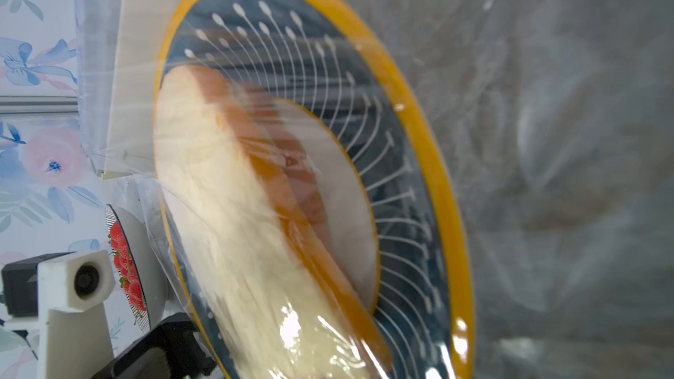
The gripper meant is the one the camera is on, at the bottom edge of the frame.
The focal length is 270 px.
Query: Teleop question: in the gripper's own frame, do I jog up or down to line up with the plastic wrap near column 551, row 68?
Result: up
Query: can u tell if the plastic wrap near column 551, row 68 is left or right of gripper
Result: right
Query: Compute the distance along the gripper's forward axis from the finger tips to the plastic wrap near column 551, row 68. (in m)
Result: 0.011 metres
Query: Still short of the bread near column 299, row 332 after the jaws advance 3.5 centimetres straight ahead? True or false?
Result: false
